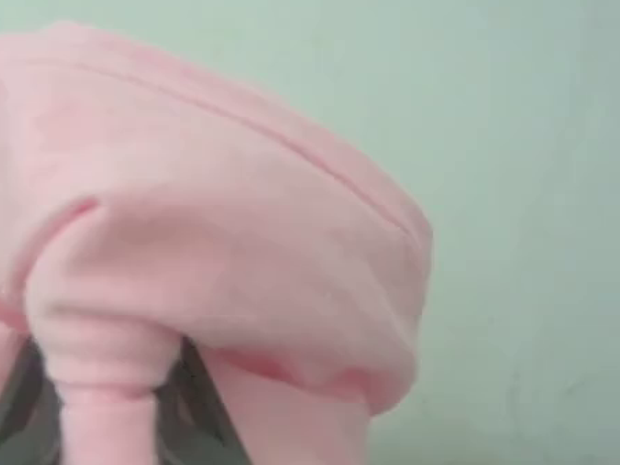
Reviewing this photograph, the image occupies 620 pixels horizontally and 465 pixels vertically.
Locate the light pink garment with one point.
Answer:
(136, 219)

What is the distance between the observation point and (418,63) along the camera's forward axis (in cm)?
41.4

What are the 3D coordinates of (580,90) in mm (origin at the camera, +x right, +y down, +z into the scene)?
(138, -75, 405)

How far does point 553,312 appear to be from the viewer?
465 mm

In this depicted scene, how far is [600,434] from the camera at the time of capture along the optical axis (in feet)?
1.628

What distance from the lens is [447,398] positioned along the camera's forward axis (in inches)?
20.08

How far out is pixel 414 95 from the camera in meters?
0.423

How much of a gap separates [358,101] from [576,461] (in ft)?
0.940

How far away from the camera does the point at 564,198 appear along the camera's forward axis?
0.432m

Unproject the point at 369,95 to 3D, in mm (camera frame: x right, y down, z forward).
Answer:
(32, -81, 427)

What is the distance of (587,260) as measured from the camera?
44.6 cm

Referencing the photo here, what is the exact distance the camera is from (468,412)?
51.2 centimetres
